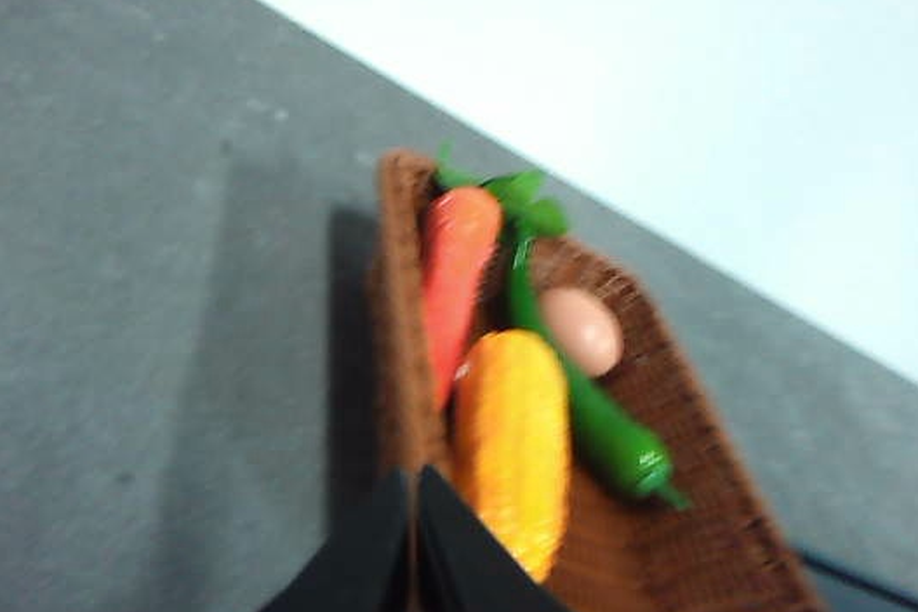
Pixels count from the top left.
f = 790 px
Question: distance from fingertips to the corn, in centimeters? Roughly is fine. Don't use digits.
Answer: eighteen centimetres

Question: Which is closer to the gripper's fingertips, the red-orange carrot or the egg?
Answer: the red-orange carrot

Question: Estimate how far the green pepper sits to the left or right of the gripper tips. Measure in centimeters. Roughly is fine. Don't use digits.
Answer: ten centimetres right

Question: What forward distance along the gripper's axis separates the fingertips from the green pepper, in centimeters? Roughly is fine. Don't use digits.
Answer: twenty-four centimetres

